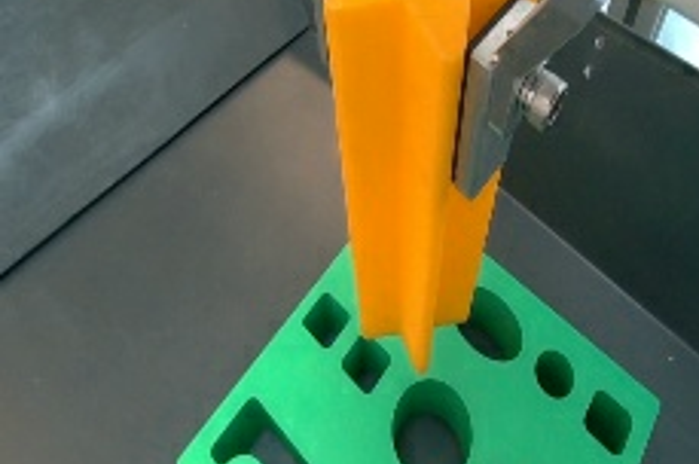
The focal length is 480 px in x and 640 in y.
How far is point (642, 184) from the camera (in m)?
0.357
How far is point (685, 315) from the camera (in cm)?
38.0
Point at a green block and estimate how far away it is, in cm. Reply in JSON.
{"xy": [538, 416], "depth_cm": 31.7}
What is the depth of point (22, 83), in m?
0.442
